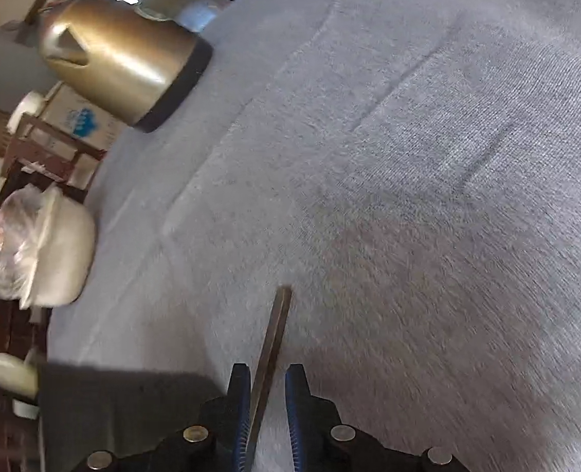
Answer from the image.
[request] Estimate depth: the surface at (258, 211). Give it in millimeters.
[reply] Depth: 191 millimeters.
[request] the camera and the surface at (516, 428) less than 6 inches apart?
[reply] Yes
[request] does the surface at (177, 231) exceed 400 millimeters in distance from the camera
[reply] No
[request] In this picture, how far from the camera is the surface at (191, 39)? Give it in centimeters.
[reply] I'd estimate 33.3 centimeters.
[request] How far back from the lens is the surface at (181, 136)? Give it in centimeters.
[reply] 31.0 centimeters, roughly.
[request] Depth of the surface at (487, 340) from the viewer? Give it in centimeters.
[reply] I'd estimate 9.4 centimeters.
